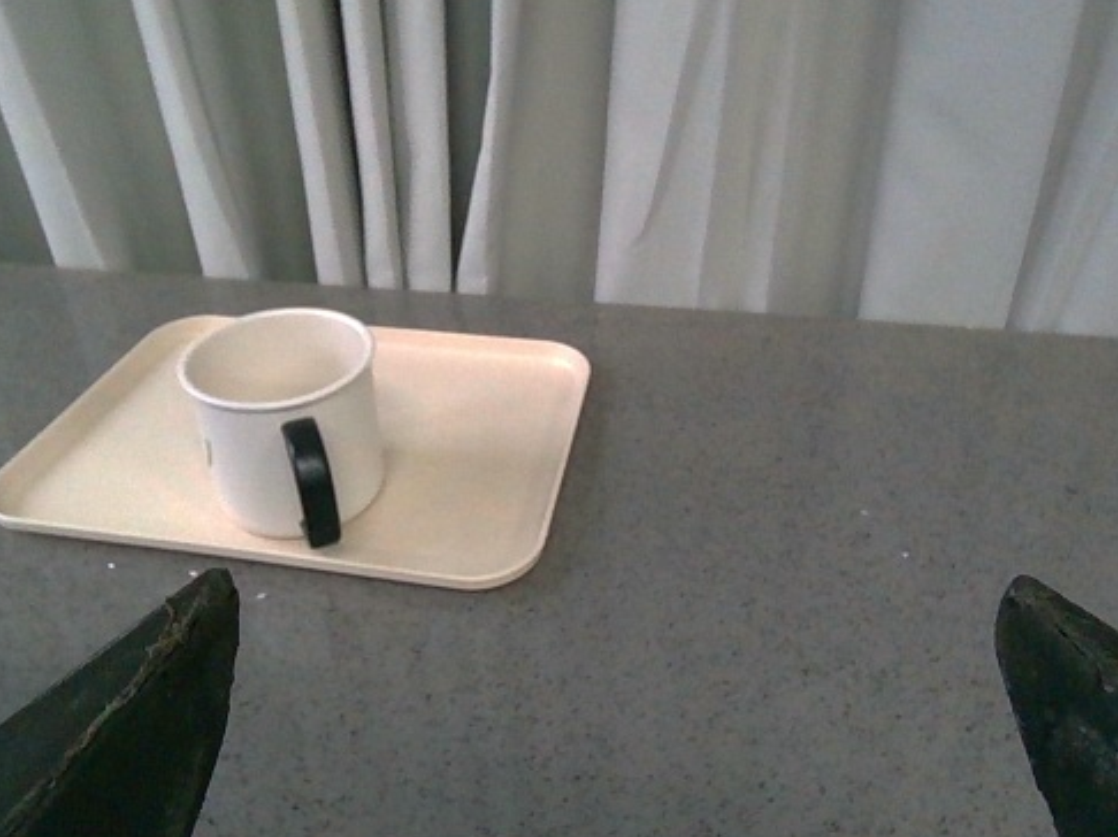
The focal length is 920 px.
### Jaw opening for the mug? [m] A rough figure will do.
0.08 m

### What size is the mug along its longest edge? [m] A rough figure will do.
0.12 m

